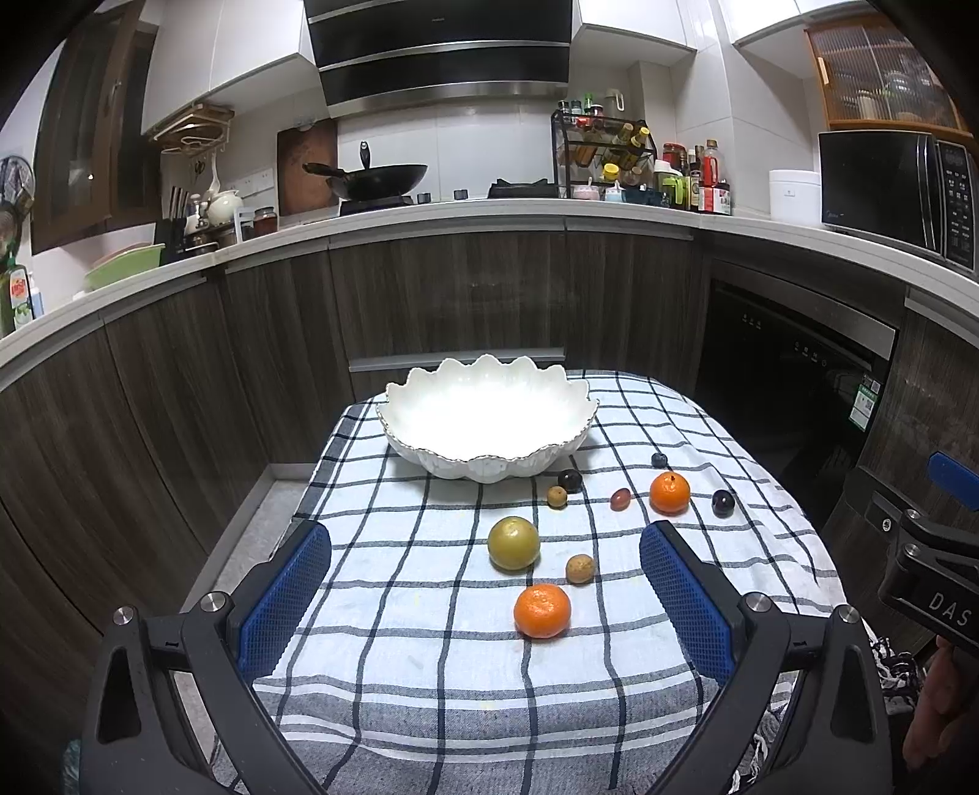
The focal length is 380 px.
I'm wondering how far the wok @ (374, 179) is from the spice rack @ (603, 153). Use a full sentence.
A string stretched from the spice rack @ (603, 153) to the wok @ (374, 179) would measure 78.5 cm.

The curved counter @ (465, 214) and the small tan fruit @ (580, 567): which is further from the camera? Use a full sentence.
In terms of distance to the camera, between the curved counter @ (465, 214) and the small tan fruit @ (580, 567) the larger belongs to the curved counter.

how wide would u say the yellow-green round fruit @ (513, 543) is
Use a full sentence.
Width-wise, the yellow-green round fruit @ (513, 543) comes in at 4.6 cm.

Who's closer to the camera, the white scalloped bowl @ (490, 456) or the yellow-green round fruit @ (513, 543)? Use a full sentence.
The white scalloped bowl @ (490, 456) and the yellow-green round fruit @ (513, 543) differ in depth, and the closer of them is the yellow-green round fruit.

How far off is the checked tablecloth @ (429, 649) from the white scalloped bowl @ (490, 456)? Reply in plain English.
Straight-line distance, the white scalloped bowl @ (490, 456) to the checked tablecloth @ (429, 649): 18.8 cm.

